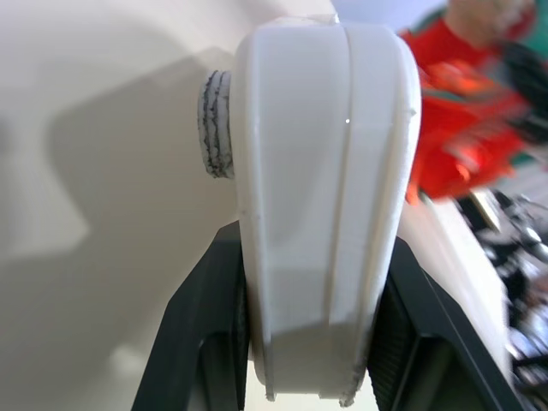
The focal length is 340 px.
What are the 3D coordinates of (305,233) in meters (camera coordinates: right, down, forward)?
(0.006, 0.005, 0.060)

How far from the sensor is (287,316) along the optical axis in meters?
0.07

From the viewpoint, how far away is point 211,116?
0.07 m

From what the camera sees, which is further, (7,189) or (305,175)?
(7,189)

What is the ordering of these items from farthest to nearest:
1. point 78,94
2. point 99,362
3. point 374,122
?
point 78,94, point 99,362, point 374,122

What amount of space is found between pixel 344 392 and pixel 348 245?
1.50 inches

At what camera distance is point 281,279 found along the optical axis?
6.2 cm

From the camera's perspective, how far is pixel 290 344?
0.226ft

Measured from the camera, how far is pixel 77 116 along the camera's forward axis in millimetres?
108

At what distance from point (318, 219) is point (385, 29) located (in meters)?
0.04

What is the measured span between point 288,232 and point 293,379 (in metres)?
0.04

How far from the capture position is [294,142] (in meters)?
0.06

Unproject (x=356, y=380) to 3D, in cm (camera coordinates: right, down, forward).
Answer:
(1.8, 3.8, 7.3)

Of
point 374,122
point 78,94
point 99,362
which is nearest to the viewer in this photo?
point 374,122

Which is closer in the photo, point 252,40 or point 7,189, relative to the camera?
point 252,40

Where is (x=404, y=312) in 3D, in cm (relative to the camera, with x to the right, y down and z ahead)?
(2.3, 1.9, 6.0)

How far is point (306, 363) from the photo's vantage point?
0.07 m

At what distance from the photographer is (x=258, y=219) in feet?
0.20

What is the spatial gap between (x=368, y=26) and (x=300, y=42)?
1.4 cm

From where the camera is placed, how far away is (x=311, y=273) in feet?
0.20

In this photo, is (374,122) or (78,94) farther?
(78,94)

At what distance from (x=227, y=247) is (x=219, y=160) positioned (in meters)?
0.02

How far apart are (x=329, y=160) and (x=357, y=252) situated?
0.67 inches
